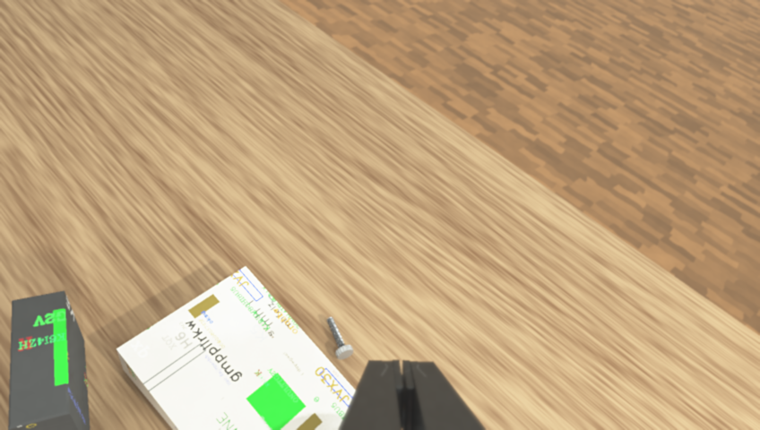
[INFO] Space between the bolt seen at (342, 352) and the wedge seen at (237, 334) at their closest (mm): 6
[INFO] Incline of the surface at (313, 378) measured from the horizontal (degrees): 11
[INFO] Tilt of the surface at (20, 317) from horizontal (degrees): 0
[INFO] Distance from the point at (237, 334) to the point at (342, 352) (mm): 57
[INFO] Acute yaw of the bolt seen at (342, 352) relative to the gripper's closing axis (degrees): 64
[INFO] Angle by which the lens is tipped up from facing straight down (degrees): 44
